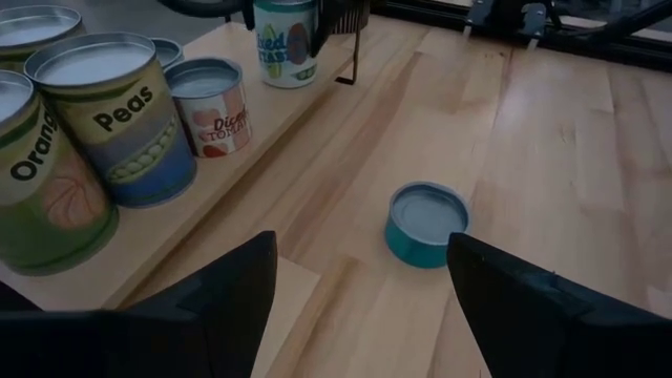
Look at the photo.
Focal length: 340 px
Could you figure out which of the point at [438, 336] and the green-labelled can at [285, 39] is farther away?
The green-labelled can at [285, 39]
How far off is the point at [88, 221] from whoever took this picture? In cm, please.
Around 21 cm
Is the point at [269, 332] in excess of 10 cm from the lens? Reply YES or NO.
YES
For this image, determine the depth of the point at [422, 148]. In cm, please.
Around 38 cm
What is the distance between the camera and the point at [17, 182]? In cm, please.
Around 17 cm
